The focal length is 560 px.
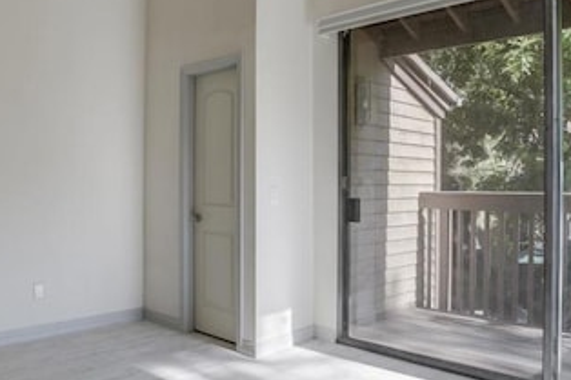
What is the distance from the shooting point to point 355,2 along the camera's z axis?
13.4ft

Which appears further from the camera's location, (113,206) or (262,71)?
(113,206)

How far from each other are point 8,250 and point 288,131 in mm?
2285

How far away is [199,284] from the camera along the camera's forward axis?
464 centimetres

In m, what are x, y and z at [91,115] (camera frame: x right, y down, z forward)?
(-1.62, -0.62, 4.67)

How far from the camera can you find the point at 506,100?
345 centimetres

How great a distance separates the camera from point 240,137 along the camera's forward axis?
4084 mm

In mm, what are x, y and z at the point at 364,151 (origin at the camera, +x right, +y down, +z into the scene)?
(586, -286, 4226)

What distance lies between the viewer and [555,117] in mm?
3248

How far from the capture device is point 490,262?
11.6 feet

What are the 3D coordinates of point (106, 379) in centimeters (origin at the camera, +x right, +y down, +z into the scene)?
(-112, 118, 351)

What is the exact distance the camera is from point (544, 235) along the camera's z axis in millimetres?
3289

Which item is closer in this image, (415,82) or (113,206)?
(415,82)

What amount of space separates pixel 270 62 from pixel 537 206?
2.01 metres

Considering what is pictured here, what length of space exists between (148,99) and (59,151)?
0.93 metres

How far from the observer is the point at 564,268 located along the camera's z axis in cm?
324

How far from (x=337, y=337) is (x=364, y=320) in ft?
0.86

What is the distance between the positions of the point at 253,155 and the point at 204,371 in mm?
1495

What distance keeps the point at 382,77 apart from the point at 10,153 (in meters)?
2.84

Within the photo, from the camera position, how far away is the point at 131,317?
4926mm
